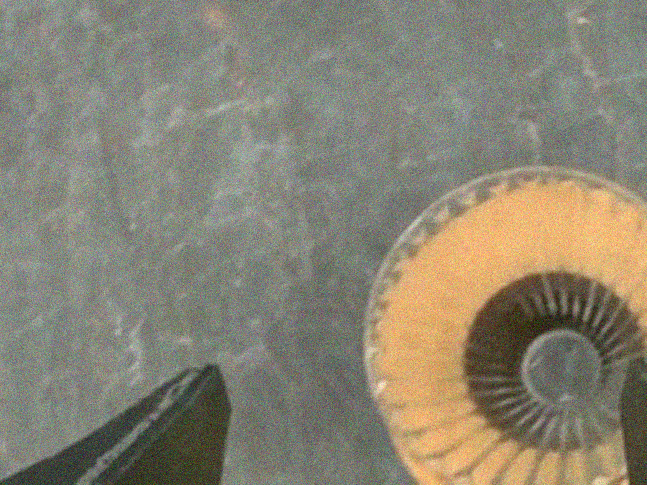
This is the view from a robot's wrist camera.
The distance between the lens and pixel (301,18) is 55.9 centimetres.
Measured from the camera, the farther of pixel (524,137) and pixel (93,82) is pixel (93,82).
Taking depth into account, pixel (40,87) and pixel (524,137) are 31.0 centimetres apart.
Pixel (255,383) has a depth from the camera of 50.1 centimetres.
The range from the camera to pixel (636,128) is 46.6 centimetres.
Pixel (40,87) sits 61.5 centimetres from the camera.
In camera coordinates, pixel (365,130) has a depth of 52.2 centimetres.
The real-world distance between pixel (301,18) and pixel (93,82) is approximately 13.8 centimetres.
